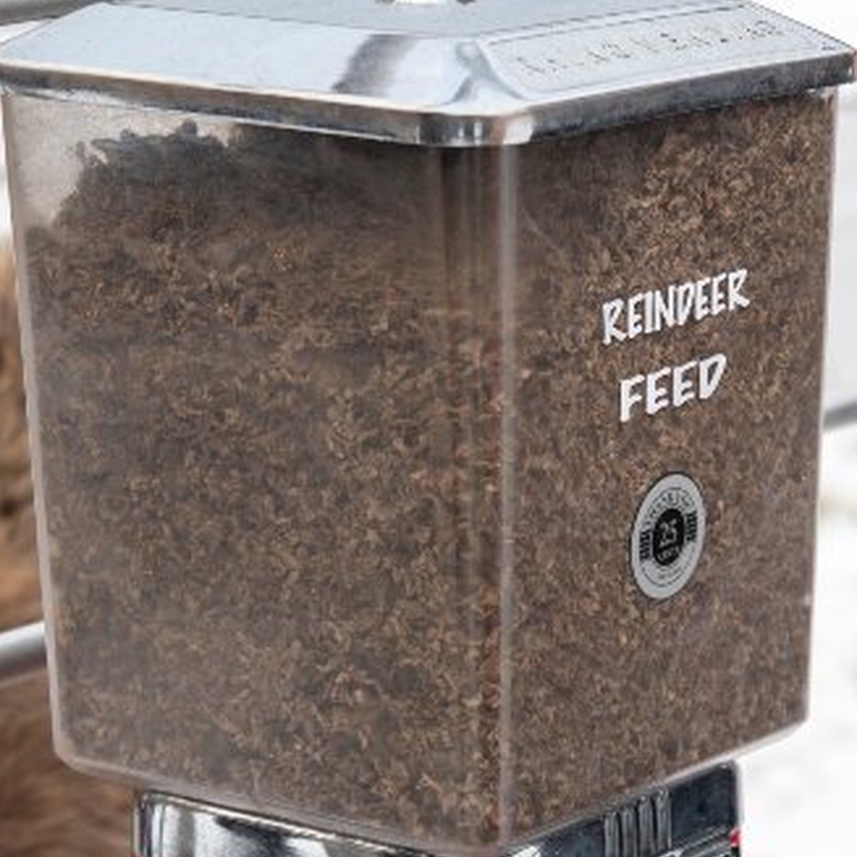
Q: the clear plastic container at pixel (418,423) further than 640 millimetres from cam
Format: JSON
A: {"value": true}
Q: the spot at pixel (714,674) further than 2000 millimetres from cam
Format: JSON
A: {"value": false}
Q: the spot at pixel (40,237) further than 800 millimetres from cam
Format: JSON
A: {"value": true}
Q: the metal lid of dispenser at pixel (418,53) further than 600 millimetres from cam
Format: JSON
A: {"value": true}
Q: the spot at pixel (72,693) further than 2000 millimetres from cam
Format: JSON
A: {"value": false}
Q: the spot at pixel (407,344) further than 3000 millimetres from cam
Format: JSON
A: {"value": false}
